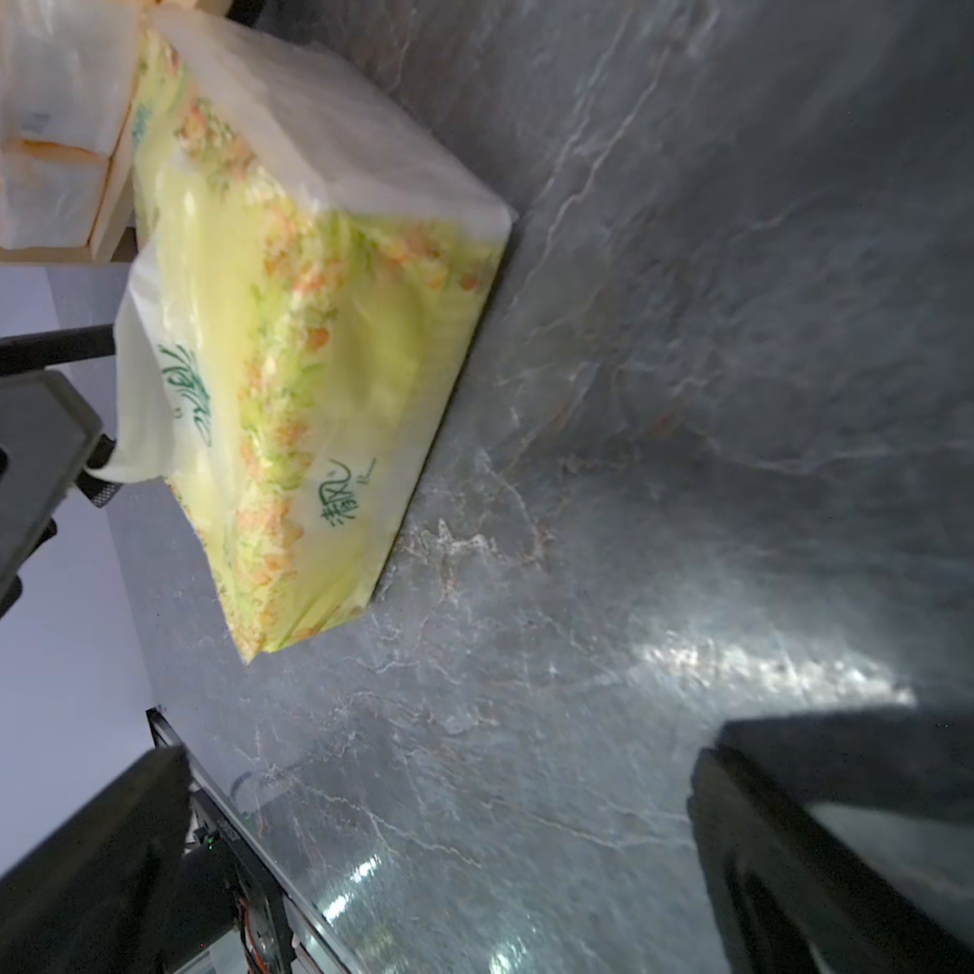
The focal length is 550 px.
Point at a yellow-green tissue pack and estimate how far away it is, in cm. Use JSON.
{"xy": [321, 234], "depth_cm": 8.6}
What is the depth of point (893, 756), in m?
0.076
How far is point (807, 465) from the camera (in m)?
0.077
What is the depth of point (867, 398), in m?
0.070
